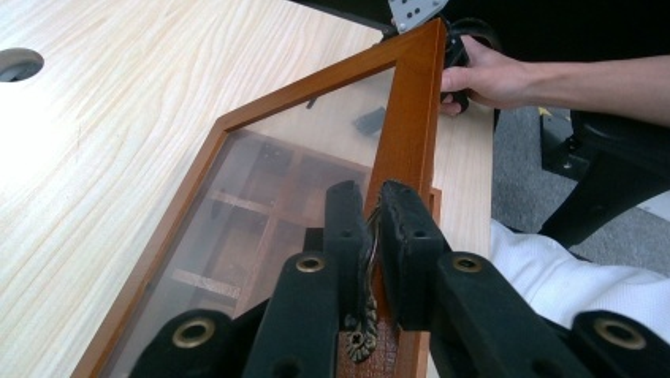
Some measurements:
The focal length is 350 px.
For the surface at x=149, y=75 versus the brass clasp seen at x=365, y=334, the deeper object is the surface at x=149, y=75.
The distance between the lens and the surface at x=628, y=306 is three hundred twenty-three millimetres.
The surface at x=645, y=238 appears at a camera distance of one thousand one hundred fifty-one millimetres.
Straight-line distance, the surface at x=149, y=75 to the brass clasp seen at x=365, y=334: three hundred ninety-one millimetres.
